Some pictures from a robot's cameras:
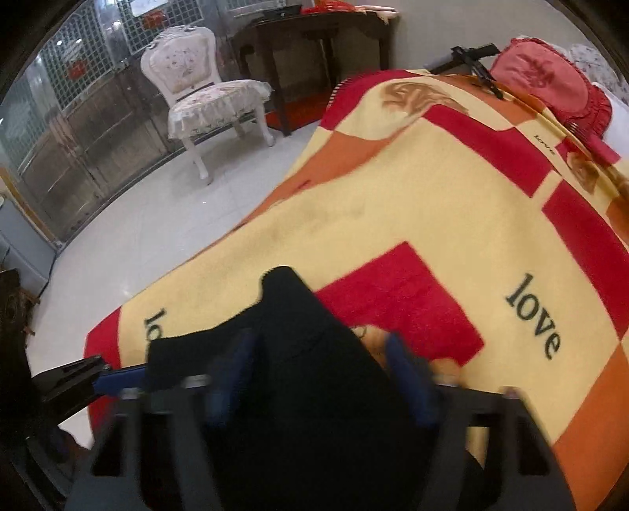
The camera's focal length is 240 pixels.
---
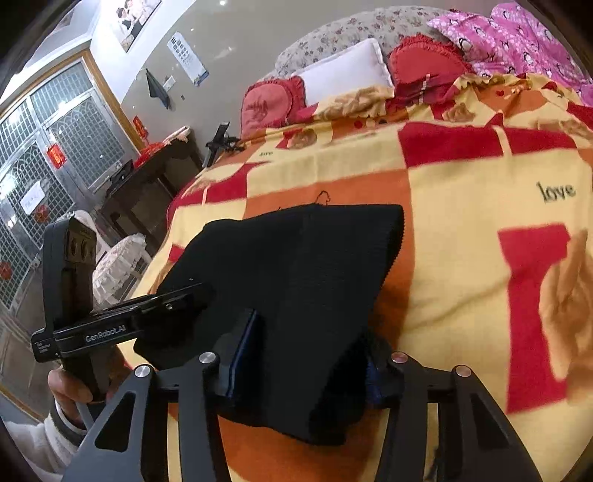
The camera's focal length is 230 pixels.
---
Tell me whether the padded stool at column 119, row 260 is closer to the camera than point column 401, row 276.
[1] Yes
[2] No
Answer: 2
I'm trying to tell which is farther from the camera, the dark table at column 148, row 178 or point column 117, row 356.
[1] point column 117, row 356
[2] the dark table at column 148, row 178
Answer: 2
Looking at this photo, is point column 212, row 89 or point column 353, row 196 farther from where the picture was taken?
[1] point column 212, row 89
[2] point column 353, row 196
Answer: 1
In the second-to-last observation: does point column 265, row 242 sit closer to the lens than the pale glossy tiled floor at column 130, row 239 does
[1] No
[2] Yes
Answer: 2
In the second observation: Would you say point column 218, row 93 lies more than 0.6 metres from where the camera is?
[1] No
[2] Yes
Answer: 2
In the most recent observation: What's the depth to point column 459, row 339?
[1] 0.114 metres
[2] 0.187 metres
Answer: 1
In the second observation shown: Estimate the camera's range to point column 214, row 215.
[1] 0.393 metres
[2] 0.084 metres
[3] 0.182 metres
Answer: 1
